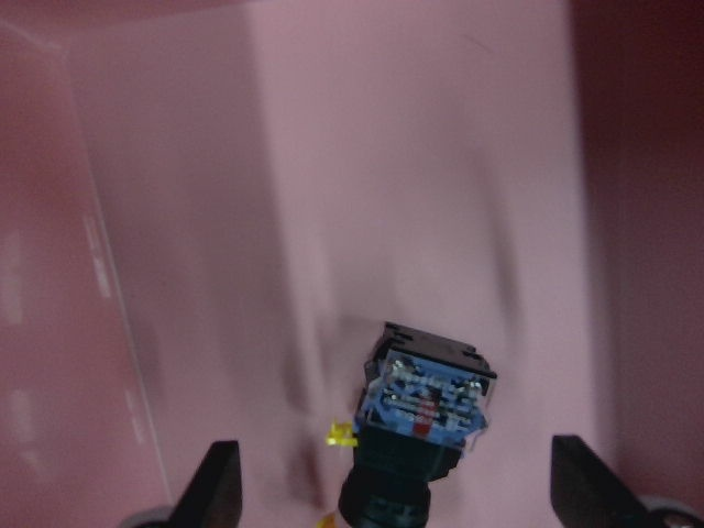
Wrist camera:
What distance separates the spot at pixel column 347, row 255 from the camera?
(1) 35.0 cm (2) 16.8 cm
(2)
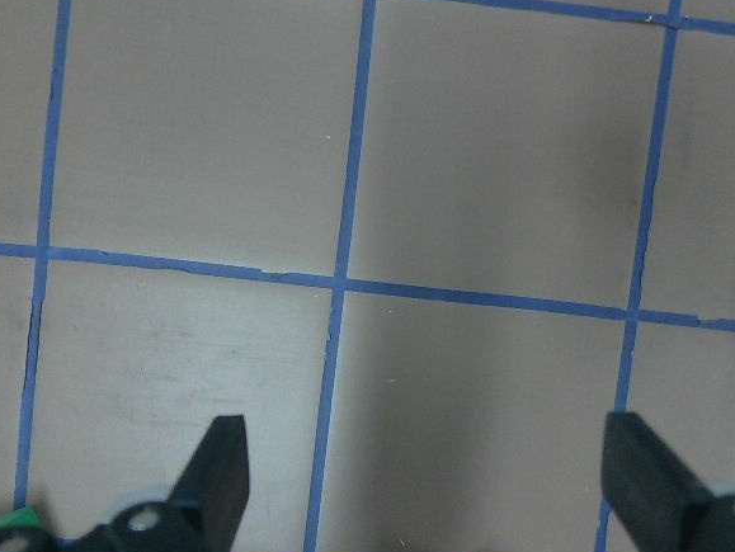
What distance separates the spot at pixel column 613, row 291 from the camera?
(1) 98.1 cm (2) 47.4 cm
(2)
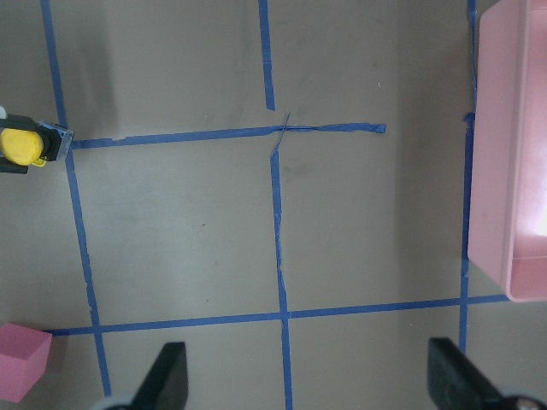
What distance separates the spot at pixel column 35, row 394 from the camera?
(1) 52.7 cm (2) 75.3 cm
(1)
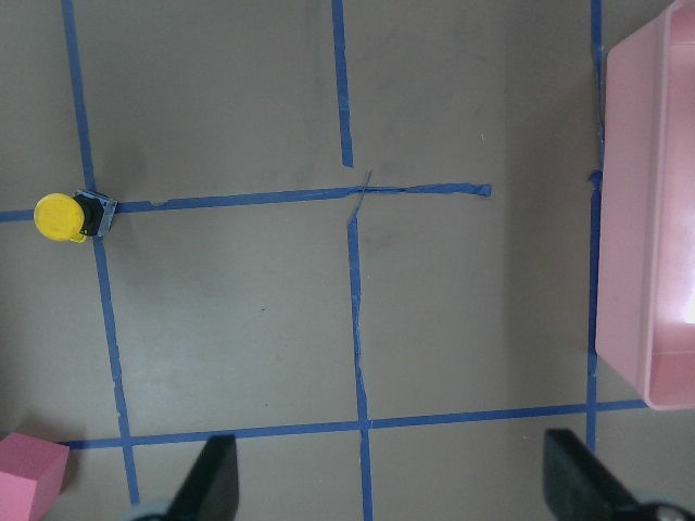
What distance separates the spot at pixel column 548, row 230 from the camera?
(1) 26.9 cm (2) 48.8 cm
(2)
